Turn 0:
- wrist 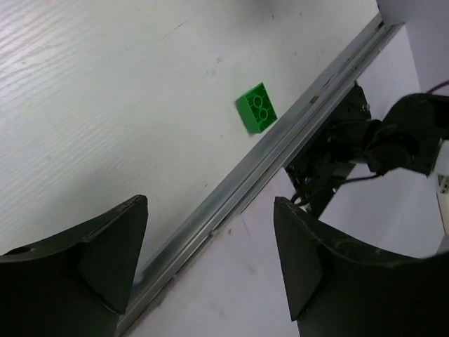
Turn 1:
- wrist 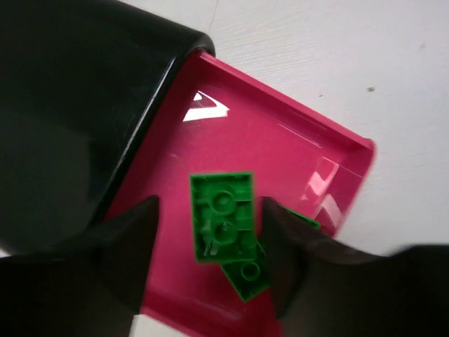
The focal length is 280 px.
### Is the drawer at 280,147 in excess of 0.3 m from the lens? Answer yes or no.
no

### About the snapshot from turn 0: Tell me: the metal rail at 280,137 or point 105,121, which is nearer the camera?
I'd say point 105,121.

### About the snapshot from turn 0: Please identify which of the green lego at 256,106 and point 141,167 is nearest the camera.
Closer: point 141,167

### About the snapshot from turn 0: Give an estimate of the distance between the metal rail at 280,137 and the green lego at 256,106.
Straight line: 0.075 m.

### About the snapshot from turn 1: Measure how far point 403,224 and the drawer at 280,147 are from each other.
Straight line: 0.191 m.

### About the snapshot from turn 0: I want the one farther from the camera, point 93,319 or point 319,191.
Point 319,191 is the farther one.

